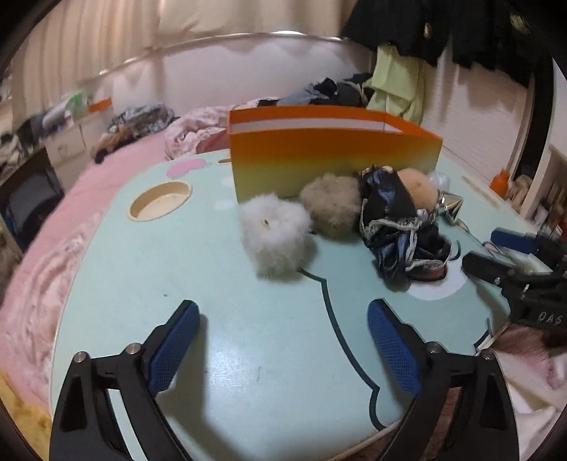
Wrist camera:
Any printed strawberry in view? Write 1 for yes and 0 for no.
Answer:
0
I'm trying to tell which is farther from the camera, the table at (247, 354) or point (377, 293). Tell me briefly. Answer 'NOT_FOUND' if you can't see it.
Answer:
Point (377, 293) is more distant.
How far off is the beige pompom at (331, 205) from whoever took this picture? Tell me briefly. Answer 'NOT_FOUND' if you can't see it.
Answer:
0.141 m.
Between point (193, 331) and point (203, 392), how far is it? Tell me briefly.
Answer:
0.032 m or so.
